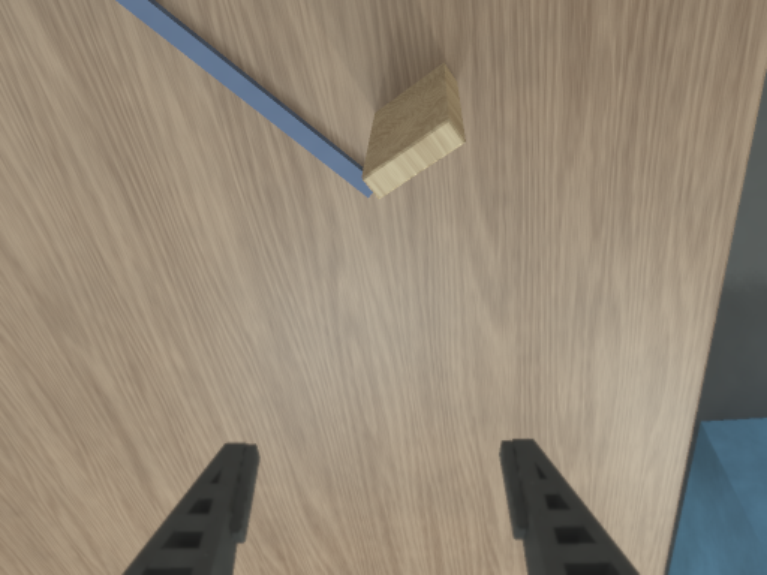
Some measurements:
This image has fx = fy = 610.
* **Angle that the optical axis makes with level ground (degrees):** 55°
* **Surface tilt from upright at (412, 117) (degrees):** 0°
